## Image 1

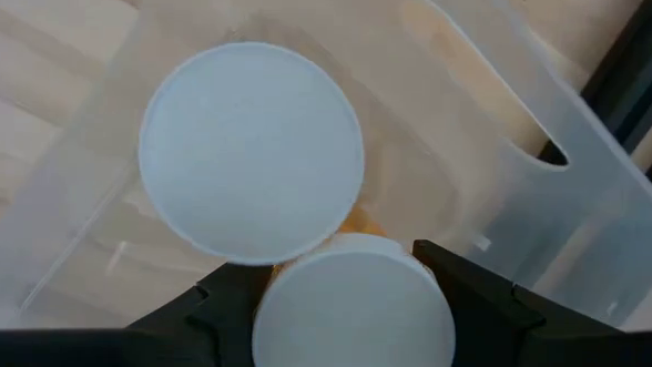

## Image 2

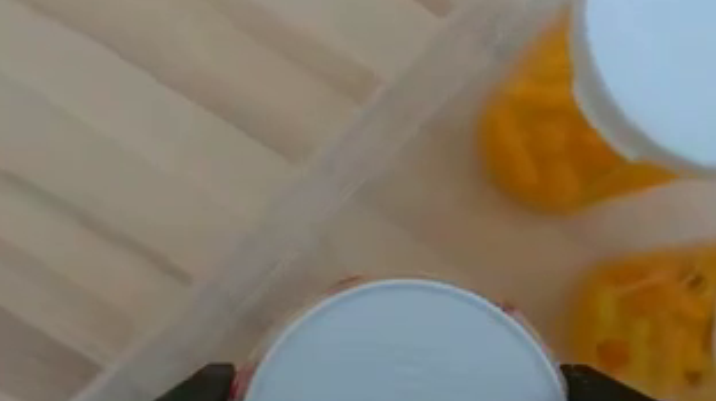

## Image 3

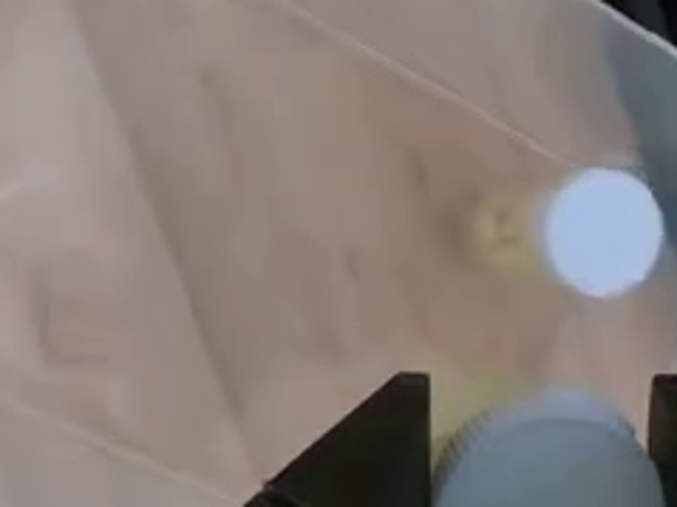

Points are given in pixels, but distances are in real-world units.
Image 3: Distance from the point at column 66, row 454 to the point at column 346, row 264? 83mm
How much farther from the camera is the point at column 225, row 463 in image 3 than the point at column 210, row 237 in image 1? 176mm
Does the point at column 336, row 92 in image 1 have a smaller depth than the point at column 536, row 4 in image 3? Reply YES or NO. YES
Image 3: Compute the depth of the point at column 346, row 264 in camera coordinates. 246mm
